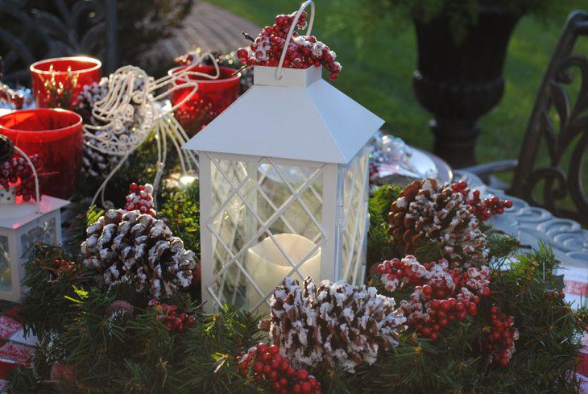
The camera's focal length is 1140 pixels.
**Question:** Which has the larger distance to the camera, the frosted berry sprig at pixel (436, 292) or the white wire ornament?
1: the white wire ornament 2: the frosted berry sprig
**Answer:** 1

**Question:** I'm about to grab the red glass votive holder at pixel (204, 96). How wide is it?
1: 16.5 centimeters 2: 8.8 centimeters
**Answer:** 2

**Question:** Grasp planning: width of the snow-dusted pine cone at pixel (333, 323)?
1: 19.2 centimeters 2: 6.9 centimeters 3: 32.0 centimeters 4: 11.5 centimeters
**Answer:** 2

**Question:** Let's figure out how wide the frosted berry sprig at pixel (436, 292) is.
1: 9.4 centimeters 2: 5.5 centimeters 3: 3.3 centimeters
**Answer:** 1

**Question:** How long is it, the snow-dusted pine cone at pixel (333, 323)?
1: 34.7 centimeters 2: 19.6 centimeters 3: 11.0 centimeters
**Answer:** 3

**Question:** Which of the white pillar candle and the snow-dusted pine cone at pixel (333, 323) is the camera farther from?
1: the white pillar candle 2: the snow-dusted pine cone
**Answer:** 1

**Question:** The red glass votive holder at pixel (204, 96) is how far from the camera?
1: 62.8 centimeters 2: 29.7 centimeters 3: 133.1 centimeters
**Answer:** 3

